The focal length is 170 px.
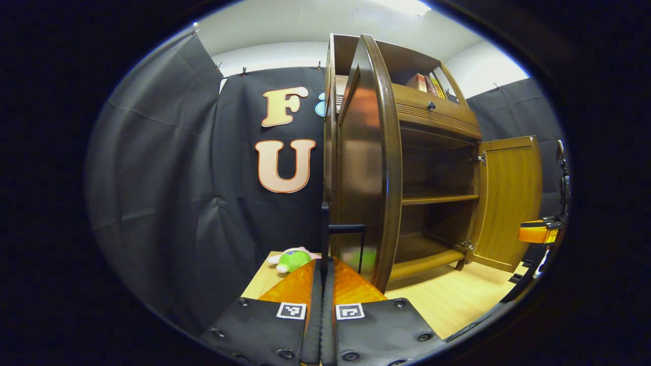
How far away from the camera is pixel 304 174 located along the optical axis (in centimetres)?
79.7

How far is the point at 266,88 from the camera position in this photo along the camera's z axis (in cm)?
77.3

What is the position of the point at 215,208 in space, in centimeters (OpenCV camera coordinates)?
(-56.0, 13.3, 68.6)

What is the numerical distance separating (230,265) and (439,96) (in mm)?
1418

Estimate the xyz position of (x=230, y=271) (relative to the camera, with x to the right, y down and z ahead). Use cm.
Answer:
(-52.3, 53.4, 66.5)

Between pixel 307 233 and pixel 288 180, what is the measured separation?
337mm

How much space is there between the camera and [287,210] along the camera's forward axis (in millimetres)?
818

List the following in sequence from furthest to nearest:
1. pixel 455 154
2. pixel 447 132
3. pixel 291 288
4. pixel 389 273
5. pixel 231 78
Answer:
pixel 231 78
pixel 455 154
pixel 447 132
pixel 389 273
pixel 291 288

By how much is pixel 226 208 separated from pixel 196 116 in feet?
1.896

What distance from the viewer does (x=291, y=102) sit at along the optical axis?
778 millimetres

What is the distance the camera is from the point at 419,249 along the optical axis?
1.891ft

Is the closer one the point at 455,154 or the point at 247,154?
the point at 455,154

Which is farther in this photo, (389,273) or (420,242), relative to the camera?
(420,242)

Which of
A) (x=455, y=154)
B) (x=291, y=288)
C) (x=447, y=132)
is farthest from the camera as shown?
(x=455, y=154)

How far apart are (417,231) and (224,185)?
1.084 metres

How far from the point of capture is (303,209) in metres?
0.821

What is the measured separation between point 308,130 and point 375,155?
27.91 inches

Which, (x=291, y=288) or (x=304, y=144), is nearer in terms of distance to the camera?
(x=291, y=288)

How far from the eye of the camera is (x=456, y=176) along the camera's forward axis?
21.26 inches

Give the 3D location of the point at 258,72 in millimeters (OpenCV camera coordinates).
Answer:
(-448, -865, 771)

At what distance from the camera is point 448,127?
1.221 feet

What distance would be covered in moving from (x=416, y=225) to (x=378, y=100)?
845mm

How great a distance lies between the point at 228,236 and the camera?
28.69 inches
